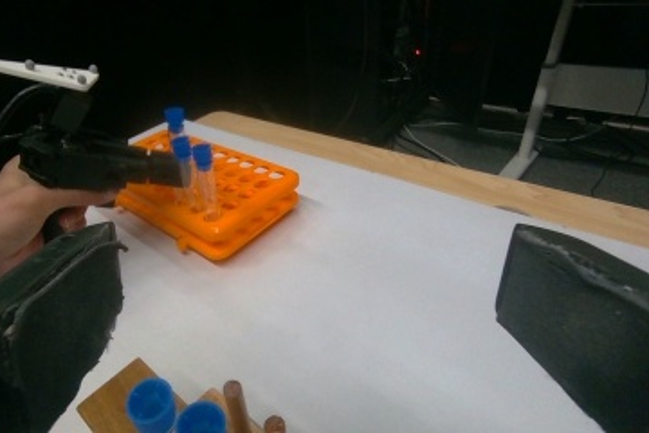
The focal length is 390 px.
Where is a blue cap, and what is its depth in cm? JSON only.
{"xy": [150, 403], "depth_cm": 13.6}
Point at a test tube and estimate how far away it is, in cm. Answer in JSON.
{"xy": [202, 152], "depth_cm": 31.6}
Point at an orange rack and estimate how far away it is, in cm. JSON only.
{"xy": [256, 184], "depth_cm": 40.2}
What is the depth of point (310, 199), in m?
0.448
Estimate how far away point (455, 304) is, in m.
0.306
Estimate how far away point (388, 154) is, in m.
0.552
